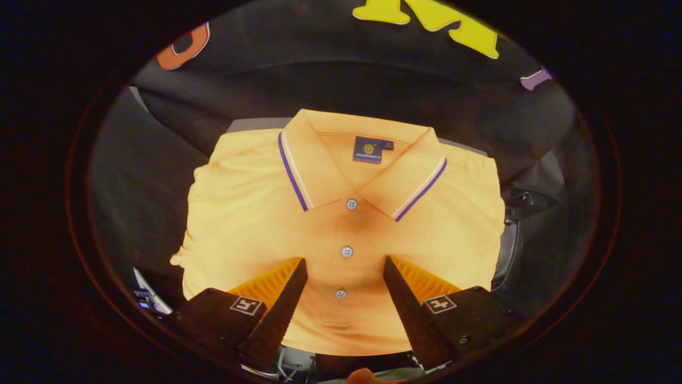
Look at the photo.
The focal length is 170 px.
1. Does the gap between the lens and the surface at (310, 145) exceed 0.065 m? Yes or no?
Yes.
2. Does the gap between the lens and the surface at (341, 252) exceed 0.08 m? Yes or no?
Yes.
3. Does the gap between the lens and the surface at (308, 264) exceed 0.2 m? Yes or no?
No.
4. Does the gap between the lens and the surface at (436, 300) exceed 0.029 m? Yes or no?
Yes.
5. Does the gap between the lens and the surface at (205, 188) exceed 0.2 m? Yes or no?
No.
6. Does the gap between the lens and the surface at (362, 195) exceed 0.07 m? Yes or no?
Yes.
